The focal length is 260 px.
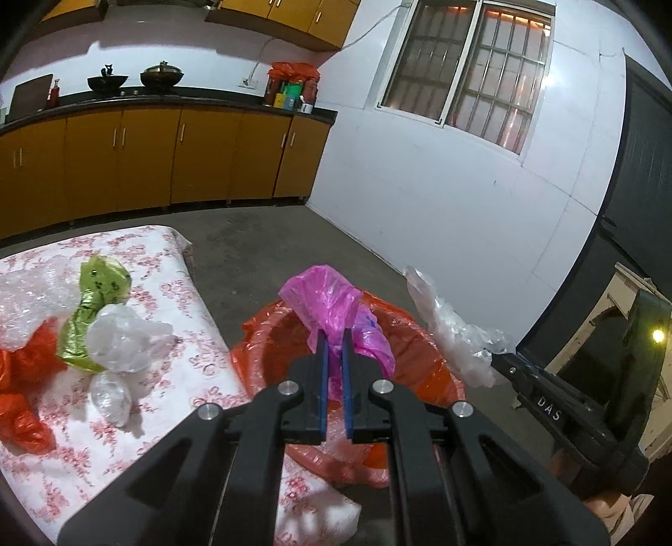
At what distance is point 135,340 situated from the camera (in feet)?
0.587

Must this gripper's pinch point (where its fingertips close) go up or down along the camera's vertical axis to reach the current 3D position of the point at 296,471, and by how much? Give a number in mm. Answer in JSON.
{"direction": "down", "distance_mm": 130}

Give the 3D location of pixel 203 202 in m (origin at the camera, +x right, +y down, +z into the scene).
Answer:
(-0.935, -0.515, 1.615)

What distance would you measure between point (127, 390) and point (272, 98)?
7.467 ft

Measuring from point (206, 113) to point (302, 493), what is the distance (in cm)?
172.4

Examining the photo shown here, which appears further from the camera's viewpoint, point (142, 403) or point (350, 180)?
point (350, 180)

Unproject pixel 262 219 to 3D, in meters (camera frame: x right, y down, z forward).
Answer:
(-0.506, -0.386, 1.740)

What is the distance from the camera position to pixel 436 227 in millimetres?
1416

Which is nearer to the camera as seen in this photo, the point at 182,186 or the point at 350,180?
the point at 182,186

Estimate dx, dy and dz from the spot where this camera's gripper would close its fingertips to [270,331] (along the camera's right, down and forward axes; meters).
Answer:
(-0.075, 0.031, 0.161)

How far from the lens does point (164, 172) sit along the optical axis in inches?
48.71

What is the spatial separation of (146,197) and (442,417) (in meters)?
1.765

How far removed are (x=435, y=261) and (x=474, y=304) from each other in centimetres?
34.6

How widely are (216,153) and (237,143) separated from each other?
0.156 meters

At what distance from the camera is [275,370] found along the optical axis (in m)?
0.288

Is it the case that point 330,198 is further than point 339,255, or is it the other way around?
point 330,198

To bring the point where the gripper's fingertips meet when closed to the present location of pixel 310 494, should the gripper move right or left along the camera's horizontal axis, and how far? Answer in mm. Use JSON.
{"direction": "left", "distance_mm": 20}

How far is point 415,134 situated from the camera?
4.528ft

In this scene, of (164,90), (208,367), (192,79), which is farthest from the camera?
(192,79)

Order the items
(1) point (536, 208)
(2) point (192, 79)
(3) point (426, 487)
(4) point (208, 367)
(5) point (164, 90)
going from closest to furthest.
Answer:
(3) point (426, 487) → (4) point (208, 367) → (1) point (536, 208) → (5) point (164, 90) → (2) point (192, 79)

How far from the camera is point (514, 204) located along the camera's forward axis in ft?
3.443

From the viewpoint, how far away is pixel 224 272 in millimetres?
1146

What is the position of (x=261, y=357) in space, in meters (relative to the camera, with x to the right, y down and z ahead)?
(-0.077, 0.087, 0.255)

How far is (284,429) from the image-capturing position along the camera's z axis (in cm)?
6.3

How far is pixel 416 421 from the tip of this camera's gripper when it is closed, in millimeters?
73

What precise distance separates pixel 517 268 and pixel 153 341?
1441 millimetres

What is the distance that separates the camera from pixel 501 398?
36.59 inches
